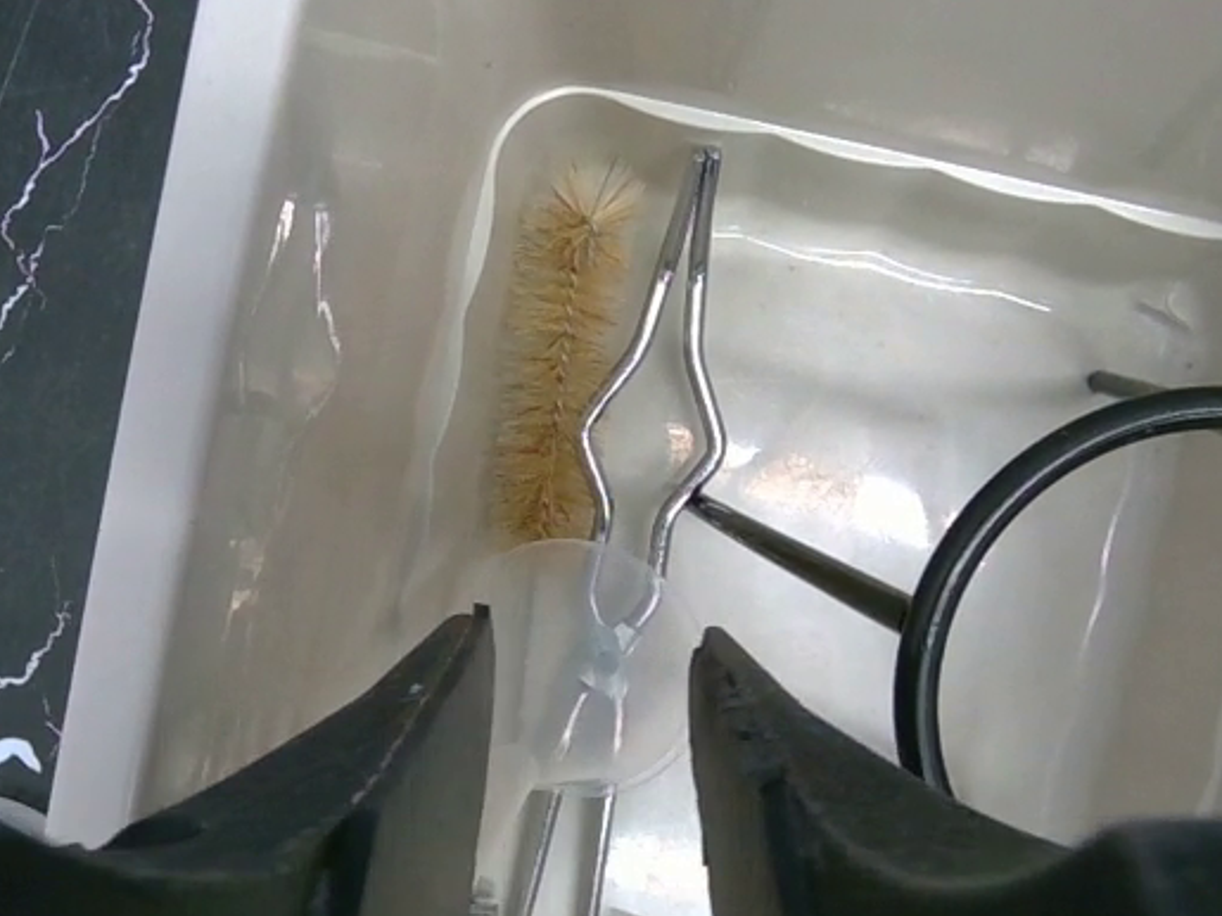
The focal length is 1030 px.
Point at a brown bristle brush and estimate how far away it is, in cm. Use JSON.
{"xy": [573, 240], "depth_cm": 23.4}
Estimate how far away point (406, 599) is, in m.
0.241
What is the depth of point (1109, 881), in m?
0.036
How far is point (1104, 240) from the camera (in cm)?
22.8
